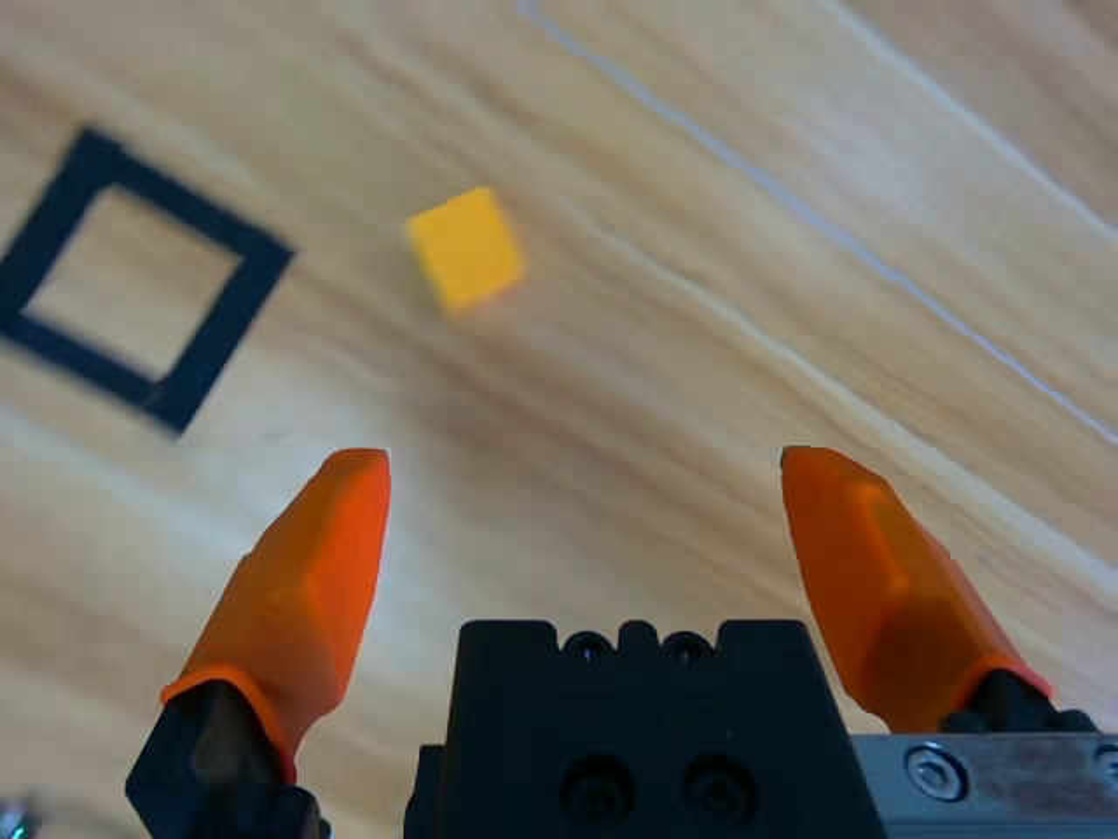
Cutting a strip off one side of this photo to lose the black tape but keep the yellow cube seen at x=463, y=243, which side should I cut, left or right?
Answer:
Left
Trimming the picture from its right side, which would disappear sooner: the yellow cube seen at x=463, y=243 or the black tape?
Answer:
The yellow cube
